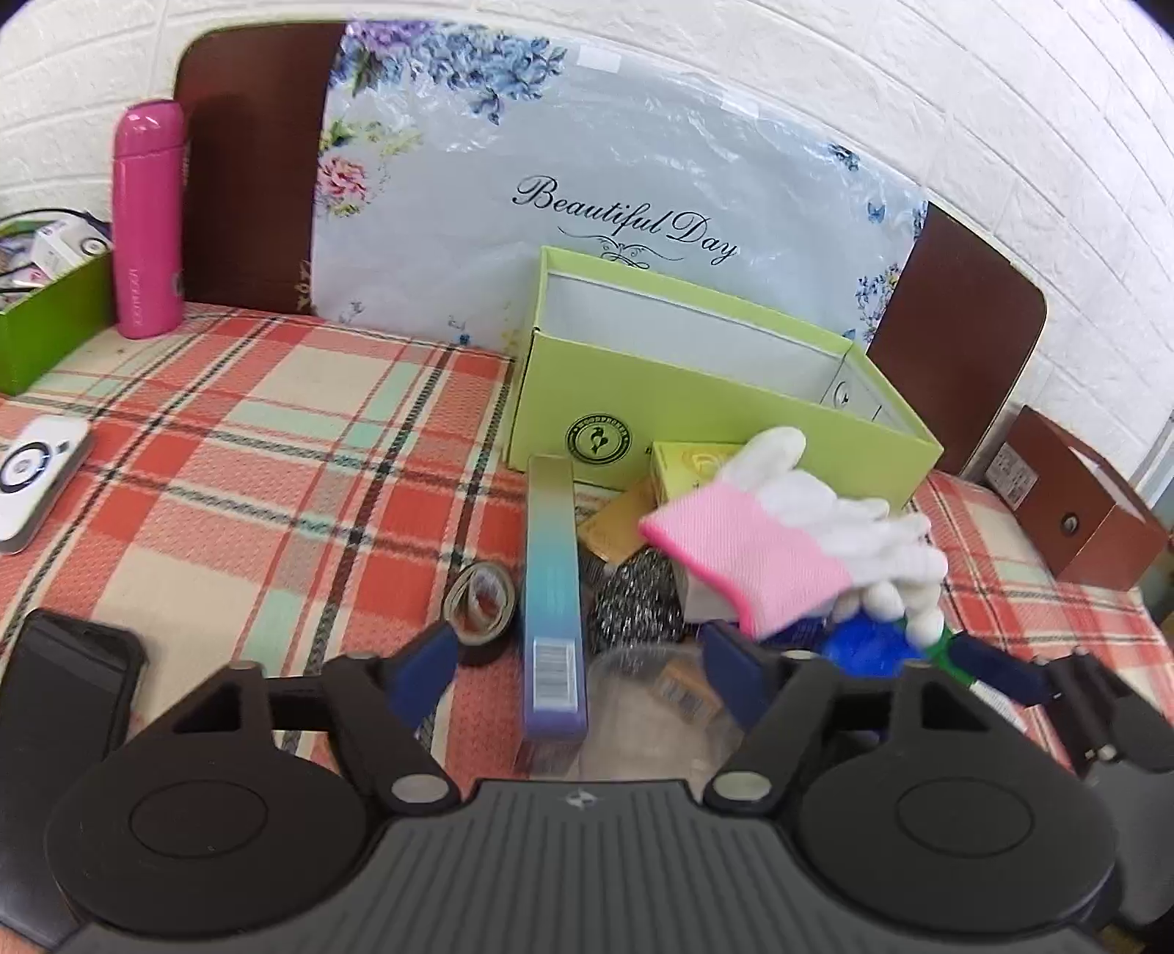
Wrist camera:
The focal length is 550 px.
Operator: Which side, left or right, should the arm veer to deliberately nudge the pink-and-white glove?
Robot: Right
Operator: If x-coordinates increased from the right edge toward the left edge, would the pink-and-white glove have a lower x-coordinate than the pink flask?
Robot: Yes
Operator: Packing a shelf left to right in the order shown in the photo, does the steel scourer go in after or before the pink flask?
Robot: After
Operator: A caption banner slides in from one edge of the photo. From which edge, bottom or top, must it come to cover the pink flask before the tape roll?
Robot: Top
